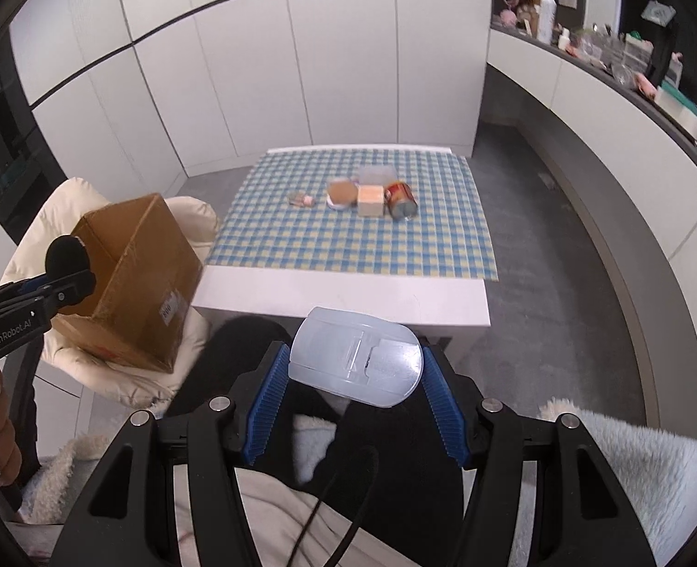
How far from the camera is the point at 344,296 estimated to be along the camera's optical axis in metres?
0.48

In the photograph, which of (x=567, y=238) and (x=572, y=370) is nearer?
(x=572, y=370)

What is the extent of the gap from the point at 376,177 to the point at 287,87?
101.6 cm

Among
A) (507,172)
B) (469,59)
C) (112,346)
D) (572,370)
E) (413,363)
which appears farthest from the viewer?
(507,172)

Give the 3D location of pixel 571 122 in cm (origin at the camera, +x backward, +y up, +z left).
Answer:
(-50.9, 44.4, -62.1)

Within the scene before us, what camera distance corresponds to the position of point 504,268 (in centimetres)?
100.2

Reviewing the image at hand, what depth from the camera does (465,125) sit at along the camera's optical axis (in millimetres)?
1257

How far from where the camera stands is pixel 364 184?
0.56 meters

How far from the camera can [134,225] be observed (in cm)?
48.6

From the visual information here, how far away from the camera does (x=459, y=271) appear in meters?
0.48

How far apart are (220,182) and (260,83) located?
63.7cm

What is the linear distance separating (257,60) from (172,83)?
519mm

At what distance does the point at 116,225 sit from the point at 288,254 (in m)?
0.43

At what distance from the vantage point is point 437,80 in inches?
41.70

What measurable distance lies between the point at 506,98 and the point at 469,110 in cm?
76.5

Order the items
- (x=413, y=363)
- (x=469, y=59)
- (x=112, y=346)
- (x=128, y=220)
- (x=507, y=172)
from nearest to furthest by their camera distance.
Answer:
(x=413, y=363), (x=112, y=346), (x=128, y=220), (x=469, y=59), (x=507, y=172)

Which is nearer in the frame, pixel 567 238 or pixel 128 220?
pixel 128 220

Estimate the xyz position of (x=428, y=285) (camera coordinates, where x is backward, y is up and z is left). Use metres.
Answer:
(-0.475, -0.004, -0.137)

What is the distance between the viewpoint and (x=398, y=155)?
70.1 cm

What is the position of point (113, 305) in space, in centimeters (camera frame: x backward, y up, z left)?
(-31.7, -3.6, 35.3)

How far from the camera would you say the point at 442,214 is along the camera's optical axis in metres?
0.56

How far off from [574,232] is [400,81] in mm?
1135
